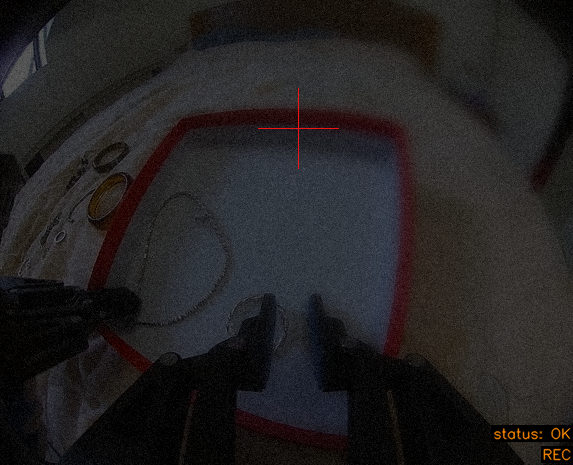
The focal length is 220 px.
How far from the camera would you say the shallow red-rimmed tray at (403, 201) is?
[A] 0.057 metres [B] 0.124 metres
B
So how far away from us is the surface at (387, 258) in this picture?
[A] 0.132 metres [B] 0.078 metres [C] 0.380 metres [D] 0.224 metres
A
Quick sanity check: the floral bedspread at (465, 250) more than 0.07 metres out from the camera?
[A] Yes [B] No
A
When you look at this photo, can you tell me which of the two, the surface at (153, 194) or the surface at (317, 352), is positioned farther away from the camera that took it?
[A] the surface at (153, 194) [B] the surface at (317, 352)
A
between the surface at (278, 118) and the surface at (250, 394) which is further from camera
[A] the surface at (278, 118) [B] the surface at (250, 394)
A
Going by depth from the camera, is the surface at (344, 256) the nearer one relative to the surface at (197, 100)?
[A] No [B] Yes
B
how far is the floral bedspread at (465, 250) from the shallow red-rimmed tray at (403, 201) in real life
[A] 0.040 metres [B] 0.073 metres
B
